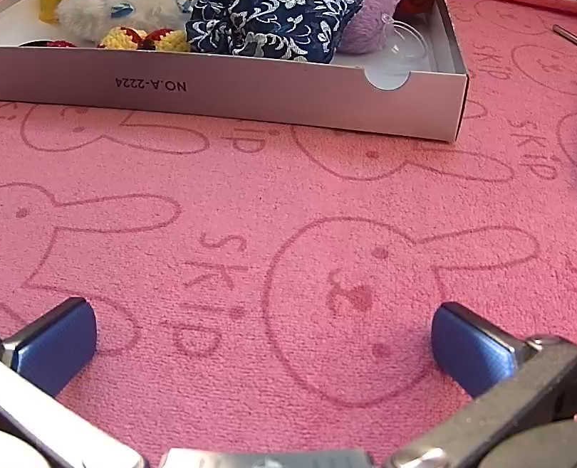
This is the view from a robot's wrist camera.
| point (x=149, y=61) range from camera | 23 cm. |
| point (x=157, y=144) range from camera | 23 cm. |
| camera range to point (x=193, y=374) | 15 cm. |
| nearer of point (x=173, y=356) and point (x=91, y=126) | Point (x=173, y=356). |
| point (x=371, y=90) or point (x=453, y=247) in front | Point (x=453, y=247). |
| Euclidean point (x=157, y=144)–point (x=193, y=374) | 12 cm. |
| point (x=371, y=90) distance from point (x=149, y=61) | 10 cm. |
